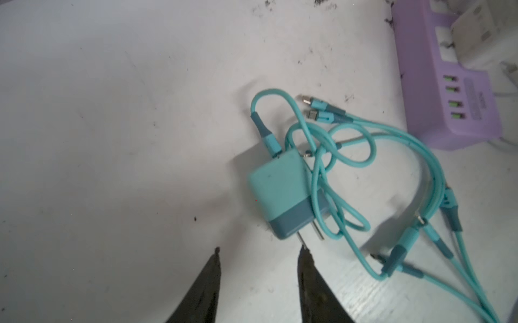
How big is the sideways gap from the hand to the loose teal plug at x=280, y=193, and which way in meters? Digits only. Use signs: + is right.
0.016
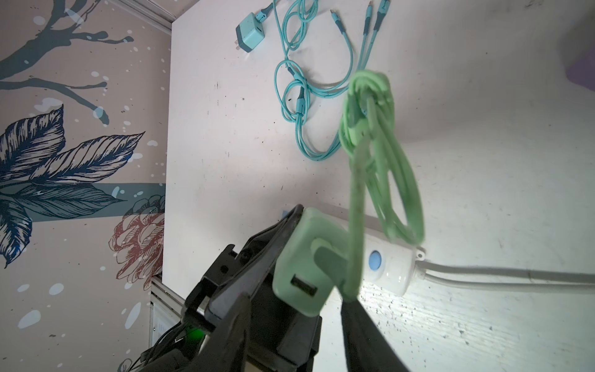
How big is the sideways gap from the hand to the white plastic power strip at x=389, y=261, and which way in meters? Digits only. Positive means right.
0.104
